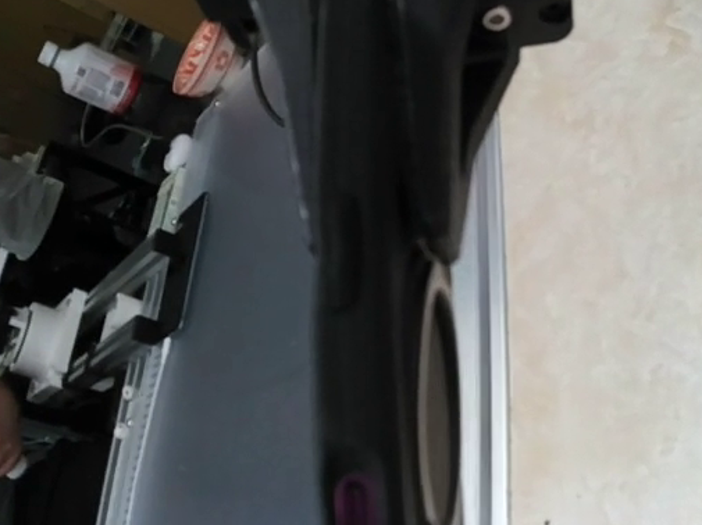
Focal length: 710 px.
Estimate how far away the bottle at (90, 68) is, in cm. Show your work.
Actual size ~ 7.1 cm
Edges: (77, 97), (100, 49)
Size in pixels = sqrt((100 - 77)**2 + (97 - 49)**2) = 53 px
Distance = focal length * actual size / size in pixels = 710 * 7.1 / 53 = 95.1 cm
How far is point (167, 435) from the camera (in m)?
0.630
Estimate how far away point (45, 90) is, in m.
4.478
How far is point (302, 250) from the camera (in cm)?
54.7
